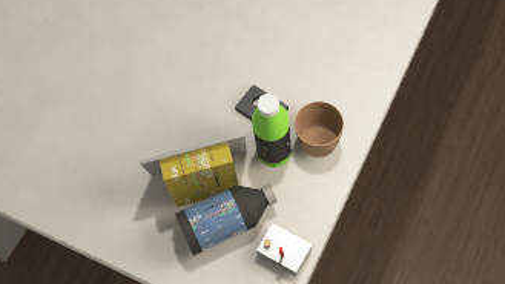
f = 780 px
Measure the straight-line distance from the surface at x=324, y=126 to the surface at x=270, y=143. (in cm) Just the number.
13.4
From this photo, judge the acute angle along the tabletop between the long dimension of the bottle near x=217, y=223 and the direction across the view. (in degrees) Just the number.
25
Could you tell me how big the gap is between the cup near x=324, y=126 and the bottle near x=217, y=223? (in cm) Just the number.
8.0
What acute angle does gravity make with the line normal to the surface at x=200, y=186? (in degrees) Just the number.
90
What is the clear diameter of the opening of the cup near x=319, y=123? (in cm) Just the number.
7.2
